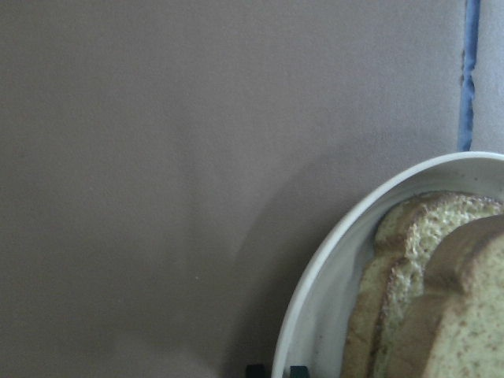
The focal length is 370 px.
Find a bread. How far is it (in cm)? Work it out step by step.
Position in the image: (413, 227)
Edge pixels: (344, 351), (459, 192)
Apparent size = √((459 − 344)² + (351 − 192)²) = 196 px
Real size ≈ 8.7 cm
Distance from the camera = focal length × real size ÷ apparent size = 370 × 8.7 ÷ 196 = 16.4 cm
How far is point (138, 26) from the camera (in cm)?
14.0
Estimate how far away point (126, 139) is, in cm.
14.1
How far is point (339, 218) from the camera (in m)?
0.173
